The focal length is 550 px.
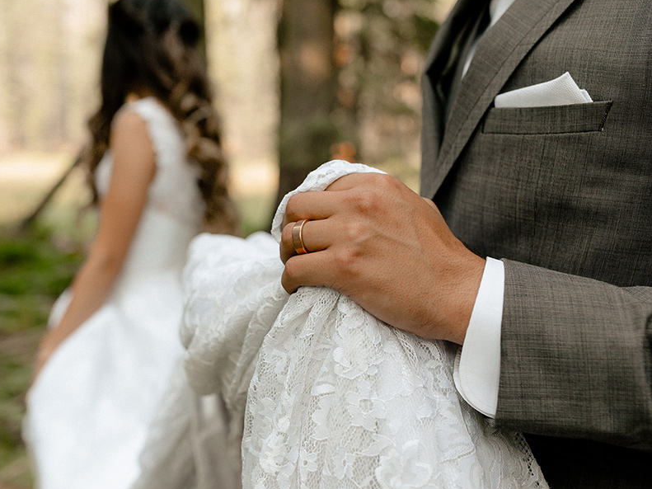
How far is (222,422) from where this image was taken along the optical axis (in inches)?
63.7

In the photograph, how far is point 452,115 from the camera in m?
1.08

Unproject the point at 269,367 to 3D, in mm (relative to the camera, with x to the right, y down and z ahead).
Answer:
(-92, 201, 893)

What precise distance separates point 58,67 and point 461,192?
2064 centimetres

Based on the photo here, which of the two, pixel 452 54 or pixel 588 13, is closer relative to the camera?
pixel 588 13

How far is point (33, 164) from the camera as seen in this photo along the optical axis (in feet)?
59.2

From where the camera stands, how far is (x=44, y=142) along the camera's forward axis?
19.1 meters

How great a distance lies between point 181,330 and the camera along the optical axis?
1.20 m

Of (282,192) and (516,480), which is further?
(282,192)

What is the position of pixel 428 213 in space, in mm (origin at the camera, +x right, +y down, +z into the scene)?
(158, -47, 853)

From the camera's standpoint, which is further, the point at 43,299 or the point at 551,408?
the point at 43,299

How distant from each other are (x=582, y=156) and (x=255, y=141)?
706 inches

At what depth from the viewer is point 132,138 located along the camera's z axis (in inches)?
102

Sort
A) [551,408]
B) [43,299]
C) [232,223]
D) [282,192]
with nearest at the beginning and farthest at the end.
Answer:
[551,408], [232,223], [282,192], [43,299]

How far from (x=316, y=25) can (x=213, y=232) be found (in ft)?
11.8

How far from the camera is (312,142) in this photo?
18.0ft

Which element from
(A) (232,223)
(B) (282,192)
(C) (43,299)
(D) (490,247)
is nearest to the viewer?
(D) (490,247)

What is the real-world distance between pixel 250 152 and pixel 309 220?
58.3ft

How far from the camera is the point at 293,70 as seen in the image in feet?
19.0

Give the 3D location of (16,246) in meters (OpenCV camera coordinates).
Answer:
(-5.07, 0.04, 8.72)

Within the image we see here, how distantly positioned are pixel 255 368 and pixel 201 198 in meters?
2.14

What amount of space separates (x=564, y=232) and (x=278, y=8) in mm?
6167

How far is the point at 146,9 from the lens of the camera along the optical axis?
9.07ft
